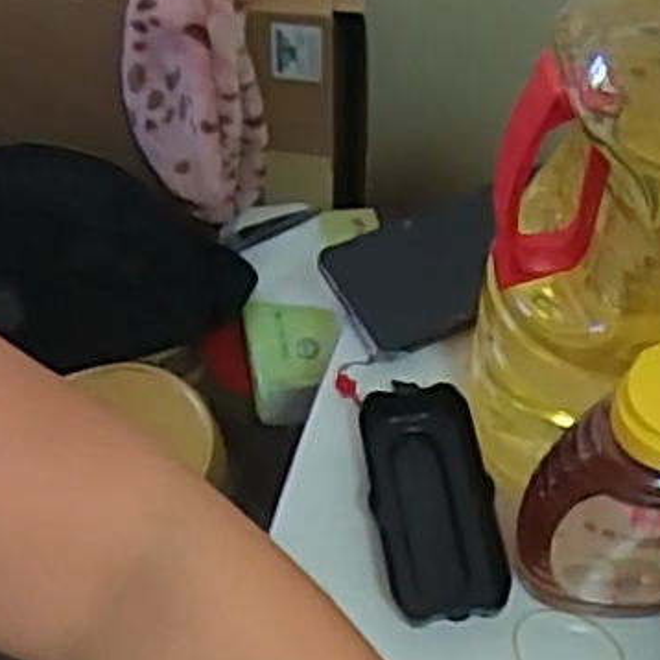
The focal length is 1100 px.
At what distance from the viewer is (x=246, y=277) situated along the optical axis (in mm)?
697

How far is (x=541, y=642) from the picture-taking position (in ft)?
1.567

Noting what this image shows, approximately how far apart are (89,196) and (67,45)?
4.53 inches

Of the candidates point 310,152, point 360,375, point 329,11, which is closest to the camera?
point 360,375

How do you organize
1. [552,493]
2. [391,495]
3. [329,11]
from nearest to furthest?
[552,493]
[391,495]
[329,11]

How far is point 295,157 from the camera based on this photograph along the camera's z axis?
723 mm

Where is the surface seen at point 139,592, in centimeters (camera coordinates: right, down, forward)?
(-6.2, 8.6, 35.7)

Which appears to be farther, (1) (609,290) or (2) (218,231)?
(2) (218,231)

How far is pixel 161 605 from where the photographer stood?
0.360 m

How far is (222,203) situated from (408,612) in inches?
12.43

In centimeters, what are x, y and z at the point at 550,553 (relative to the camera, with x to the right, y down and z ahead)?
(8.8, 9.0, 44.0)

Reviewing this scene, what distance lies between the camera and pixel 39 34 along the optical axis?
694mm

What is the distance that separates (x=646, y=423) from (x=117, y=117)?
503mm

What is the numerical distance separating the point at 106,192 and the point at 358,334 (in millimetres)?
197

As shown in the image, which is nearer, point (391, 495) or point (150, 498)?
point (150, 498)

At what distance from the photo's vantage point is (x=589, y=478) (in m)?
0.404

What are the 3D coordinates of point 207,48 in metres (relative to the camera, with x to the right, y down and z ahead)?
(-0.070, -0.160, 0.625)

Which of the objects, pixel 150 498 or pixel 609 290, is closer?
pixel 150 498

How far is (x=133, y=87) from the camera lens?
665 millimetres

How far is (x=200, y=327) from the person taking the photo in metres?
0.706

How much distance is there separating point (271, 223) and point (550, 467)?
329 millimetres

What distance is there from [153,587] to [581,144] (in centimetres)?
24.8

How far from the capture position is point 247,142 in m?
0.684
